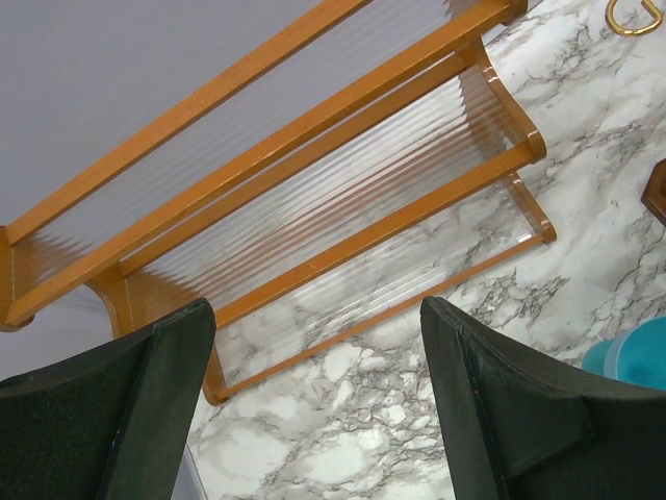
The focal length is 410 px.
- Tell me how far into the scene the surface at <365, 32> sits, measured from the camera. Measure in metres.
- 0.324 metres, roughly.
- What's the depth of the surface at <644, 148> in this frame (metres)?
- About 0.471 metres from the camera.
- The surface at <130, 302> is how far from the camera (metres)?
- I'd say 0.502 metres.
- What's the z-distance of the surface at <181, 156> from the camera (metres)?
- Somewhere near 0.375 metres.
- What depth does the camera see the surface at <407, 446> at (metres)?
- It's roughly 0.481 metres from the lens.
